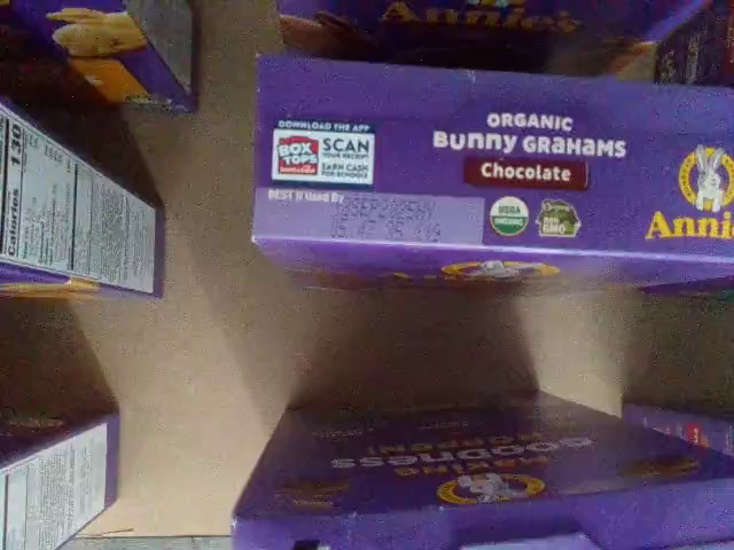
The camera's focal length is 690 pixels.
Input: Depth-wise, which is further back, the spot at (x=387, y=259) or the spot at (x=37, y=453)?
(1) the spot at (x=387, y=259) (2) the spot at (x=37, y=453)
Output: 2
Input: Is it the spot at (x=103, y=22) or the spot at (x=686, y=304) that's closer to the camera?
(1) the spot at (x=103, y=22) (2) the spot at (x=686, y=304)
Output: 1
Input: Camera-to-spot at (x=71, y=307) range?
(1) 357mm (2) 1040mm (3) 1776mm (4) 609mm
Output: 1
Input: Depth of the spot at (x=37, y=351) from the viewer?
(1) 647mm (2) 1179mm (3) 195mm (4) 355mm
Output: 4
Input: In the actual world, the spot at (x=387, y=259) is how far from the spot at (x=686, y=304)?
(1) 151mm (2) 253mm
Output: 2
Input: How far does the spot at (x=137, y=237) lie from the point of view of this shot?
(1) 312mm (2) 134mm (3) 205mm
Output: 1
